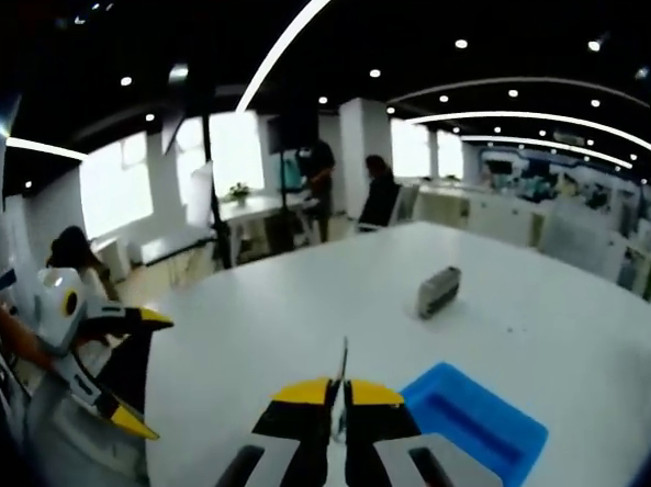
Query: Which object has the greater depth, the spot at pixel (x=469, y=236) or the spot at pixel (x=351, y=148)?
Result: the spot at pixel (x=351, y=148)
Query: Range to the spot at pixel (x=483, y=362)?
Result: about 10.0 inches
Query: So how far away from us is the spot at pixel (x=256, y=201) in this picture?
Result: about 118.4 inches
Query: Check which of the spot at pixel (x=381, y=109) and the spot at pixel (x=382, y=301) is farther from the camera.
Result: the spot at pixel (x=381, y=109)
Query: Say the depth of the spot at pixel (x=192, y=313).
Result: about 18.2 inches
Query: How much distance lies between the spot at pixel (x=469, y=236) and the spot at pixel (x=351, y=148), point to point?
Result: about 145.9 inches
